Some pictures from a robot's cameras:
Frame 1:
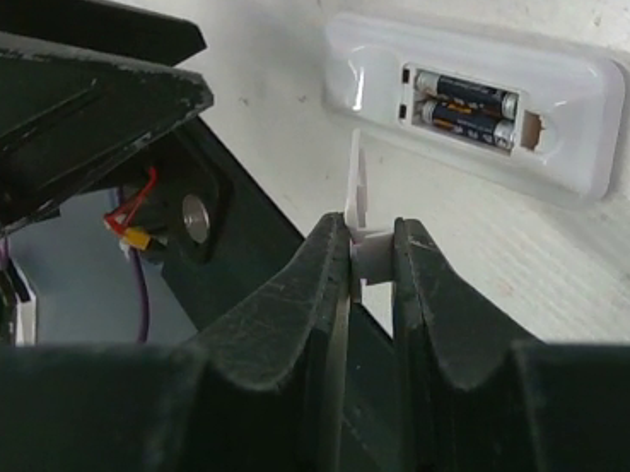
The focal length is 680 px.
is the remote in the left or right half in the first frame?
right
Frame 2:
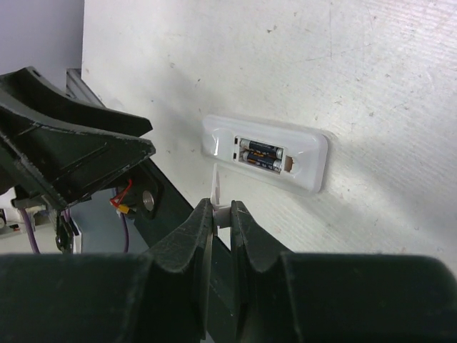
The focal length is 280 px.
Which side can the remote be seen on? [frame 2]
right
